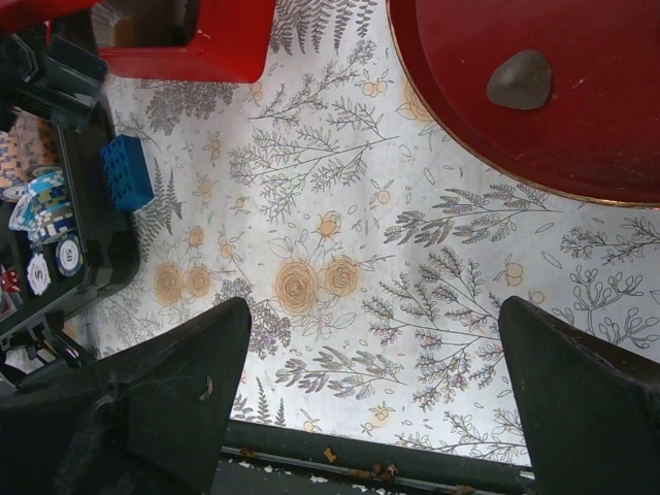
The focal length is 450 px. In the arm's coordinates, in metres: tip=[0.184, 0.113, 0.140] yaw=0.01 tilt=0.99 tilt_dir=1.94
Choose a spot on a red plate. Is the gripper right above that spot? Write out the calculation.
Red plate: pixel (653, 133)
Where the gripper would land: (484, 286)
Offset right in the image ≈ 0.089 m
Offset up in the image ≈ 0.080 m
Image right, in the arm's axes = (cos(yaw), sin(yaw)) = (cos(0.01), sin(0.01)) = (1.000, 0.010)
Image up, in the arm's axes = (-sin(yaw), cos(yaw)) = (-0.010, 1.000)
Move = offset right · image right + offset up · image up = 0.089 · (1.000, 0.010) + 0.080 · (-0.010, 1.000) = (0.088, 0.081) m
Target = tip + move = (0.184, 0.113) + (0.088, 0.081) = (0.272, 0.194) m
Distance to move = √(0.088² + 0.081²) = 0.120 m
Lined up (within 0.02 m)? 0.120 ≥ 0.02, so no
